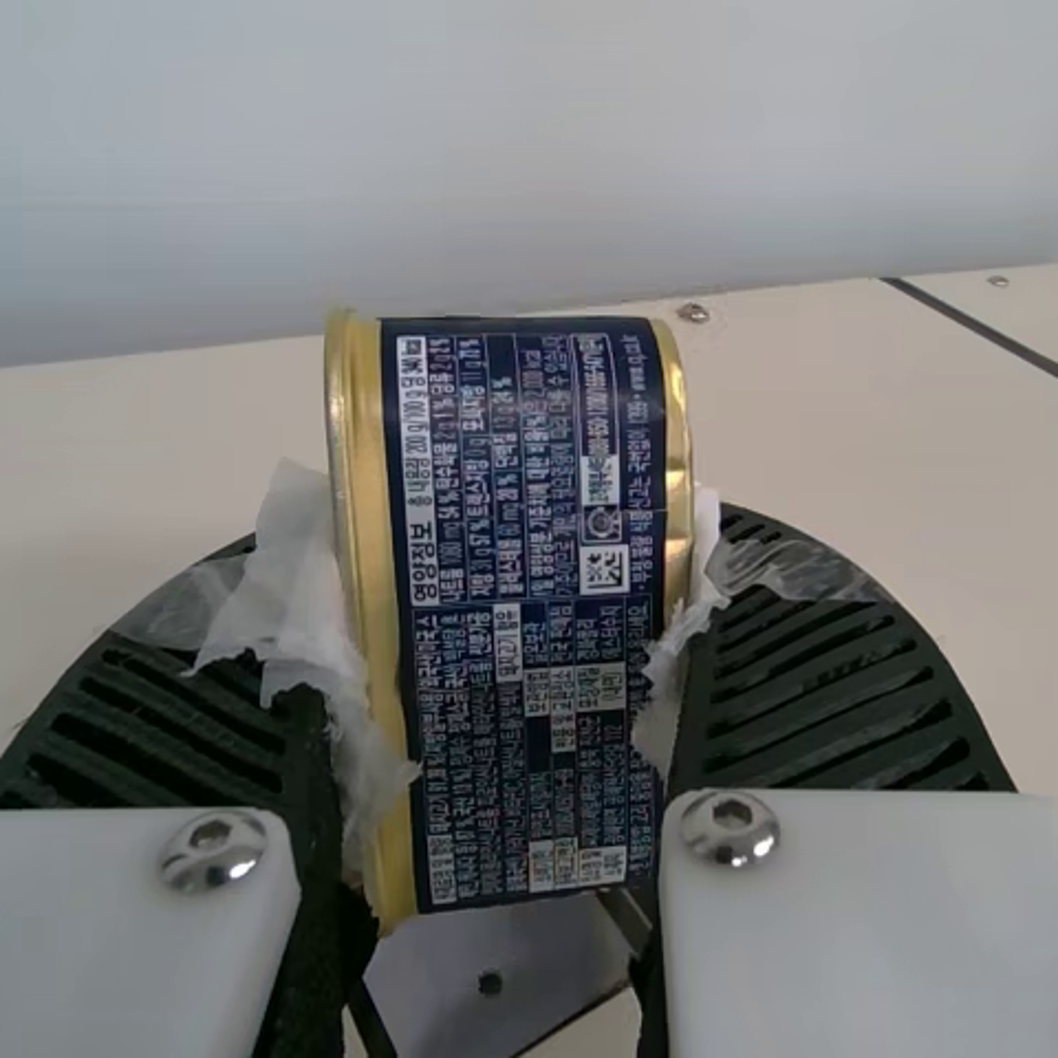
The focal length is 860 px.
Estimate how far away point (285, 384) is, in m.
0.272
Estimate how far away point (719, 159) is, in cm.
41.5
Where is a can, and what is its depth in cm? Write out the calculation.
Location: (514, 483)
Opposite edges: (498, 320), (546, 893)
Size in the image = sqrt((546 - 498)^2 + (893 - 320)^2) = 575 px
Physical size: about 7.7 cm
Depth = focal length * physical size / size in the image = 860 * 7.7 / 575 = 11.5 cm
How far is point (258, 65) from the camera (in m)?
0.288
